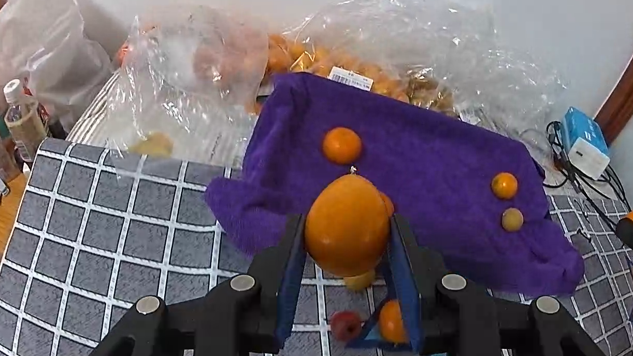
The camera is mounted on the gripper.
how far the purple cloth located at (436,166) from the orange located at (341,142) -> It comes to 12.8 centimetres.
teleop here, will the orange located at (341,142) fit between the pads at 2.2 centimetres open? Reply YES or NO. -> NO
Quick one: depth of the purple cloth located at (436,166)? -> It's about 37.3 centimetres away.
